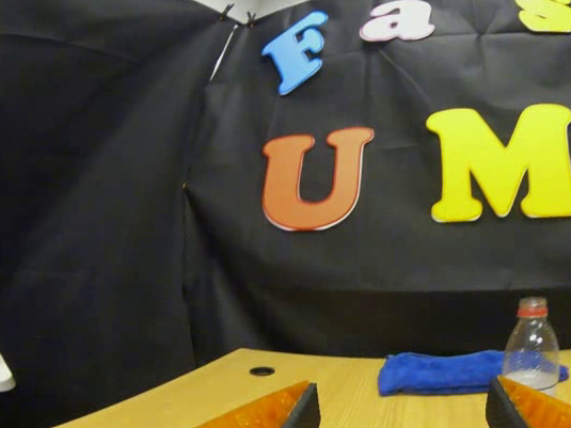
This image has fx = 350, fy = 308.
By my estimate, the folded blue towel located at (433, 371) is 490 mm from the camera.
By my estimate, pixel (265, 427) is 101 mm from the camera.
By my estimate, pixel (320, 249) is 822 mm from the camera.
